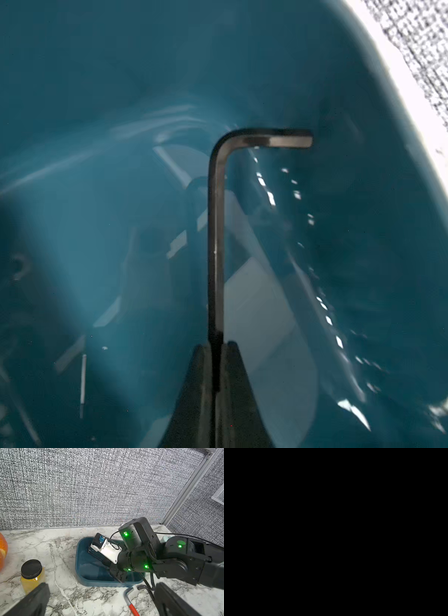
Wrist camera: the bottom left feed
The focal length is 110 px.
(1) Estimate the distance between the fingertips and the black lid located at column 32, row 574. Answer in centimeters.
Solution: 22.9 centimeters
